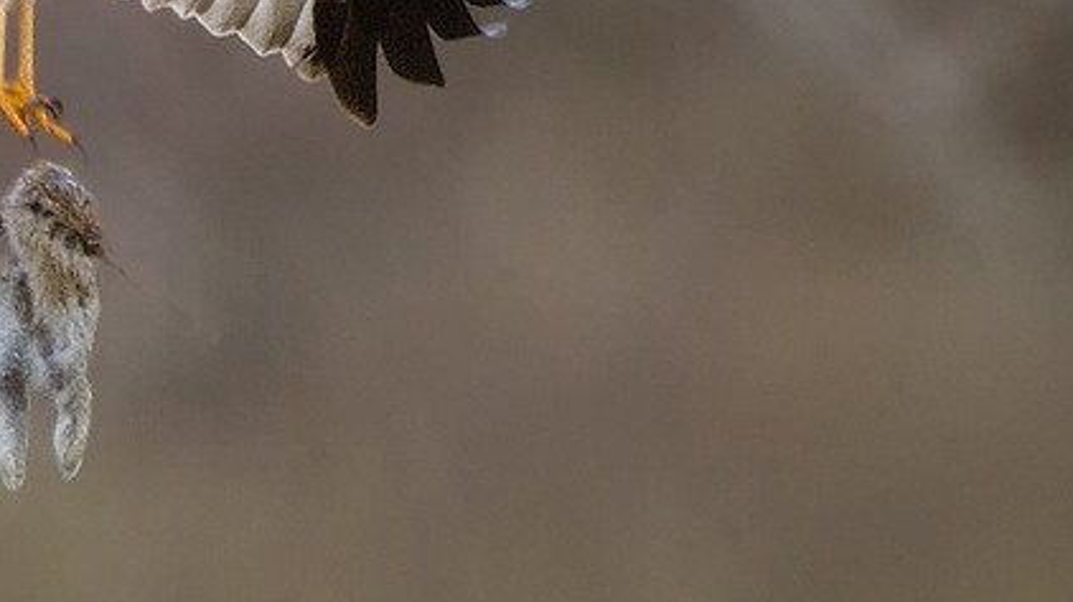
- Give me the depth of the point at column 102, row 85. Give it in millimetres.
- 2068 mm
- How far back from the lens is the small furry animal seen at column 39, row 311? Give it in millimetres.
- 1689 mm
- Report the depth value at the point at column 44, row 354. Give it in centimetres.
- 169 cm
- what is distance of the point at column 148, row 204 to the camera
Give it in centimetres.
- 208 cm
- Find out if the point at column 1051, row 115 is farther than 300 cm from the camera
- no
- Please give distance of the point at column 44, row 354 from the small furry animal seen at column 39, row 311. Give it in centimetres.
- 2 cm
